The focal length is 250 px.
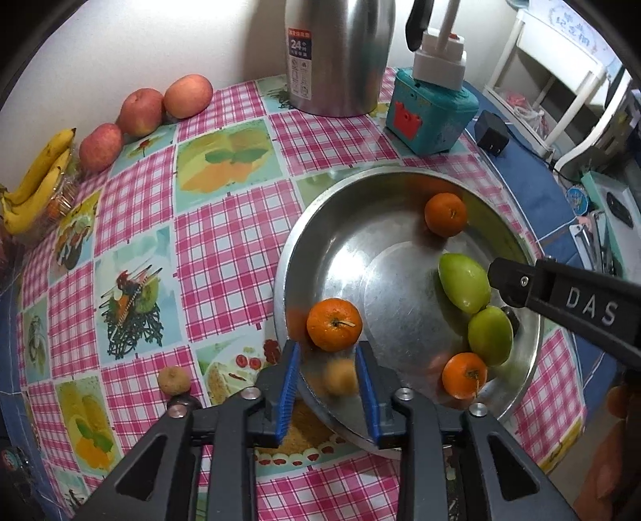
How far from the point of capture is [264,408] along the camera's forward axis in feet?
0.234

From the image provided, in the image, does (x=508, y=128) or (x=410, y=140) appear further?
(x=508, y=128)

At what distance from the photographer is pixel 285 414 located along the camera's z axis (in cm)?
7.1

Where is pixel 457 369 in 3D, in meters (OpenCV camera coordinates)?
(0.097, 0.064, 0.154)

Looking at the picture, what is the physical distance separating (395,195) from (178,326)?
21.9 centimetres

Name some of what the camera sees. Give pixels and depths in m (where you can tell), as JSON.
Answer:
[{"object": "steel thermos", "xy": [336, 56]}, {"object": "orange", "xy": [334, 325], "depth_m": 0.155}, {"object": "teal box", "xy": [430, 112], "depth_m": 0.181}, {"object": "steel bowl", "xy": [289, 257], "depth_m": 0.163}, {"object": "small brown fruit", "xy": [340, 377], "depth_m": 0.163}, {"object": "black adapter", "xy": [492, 134], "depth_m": 0.231}]

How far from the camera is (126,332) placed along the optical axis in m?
0.171

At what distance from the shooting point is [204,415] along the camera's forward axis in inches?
2.57

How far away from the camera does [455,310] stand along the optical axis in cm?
19.1

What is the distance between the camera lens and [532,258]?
0.211m

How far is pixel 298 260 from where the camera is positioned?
0.555ft

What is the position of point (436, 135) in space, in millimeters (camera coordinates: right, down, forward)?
(117, -154, 206)

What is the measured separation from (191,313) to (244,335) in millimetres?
51

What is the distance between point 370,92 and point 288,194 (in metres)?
0.178

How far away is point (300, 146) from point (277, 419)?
0.825 feet

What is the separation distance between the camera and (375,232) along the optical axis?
207mm

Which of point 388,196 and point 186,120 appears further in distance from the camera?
point 186,120

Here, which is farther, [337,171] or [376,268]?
[337,171]
